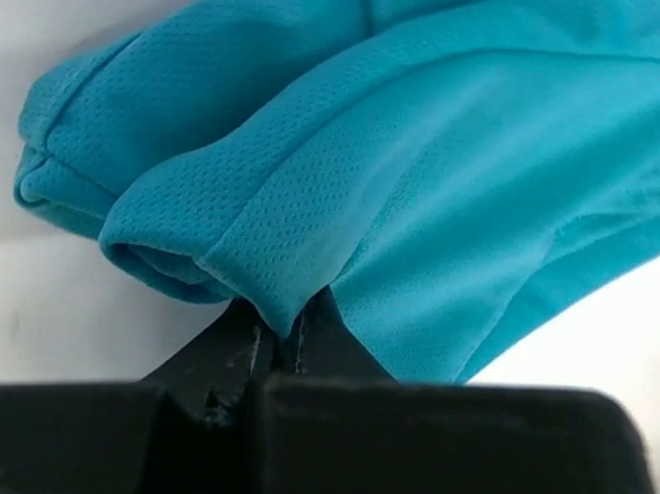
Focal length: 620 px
more distant: point (604,98) or point (263,294) ... point (604,98)
point (246,32) range from camera (centimetres) ... 12.9
point (281,104) z distance from camera (centimetres) ... 12.3
